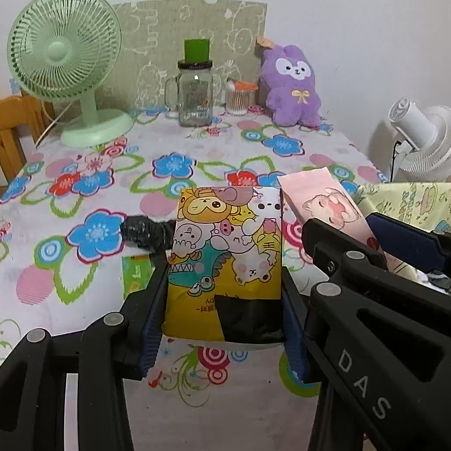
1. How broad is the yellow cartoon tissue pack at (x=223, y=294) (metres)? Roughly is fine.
That'd be about 0.04 metres.
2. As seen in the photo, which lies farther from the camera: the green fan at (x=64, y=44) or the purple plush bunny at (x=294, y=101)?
I think the purple plush bunny.
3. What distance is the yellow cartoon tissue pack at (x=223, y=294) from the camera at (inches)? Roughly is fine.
Maybe 4 inches.
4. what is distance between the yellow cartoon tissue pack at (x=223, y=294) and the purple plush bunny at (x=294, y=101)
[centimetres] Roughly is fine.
Just about 54 centimetres.
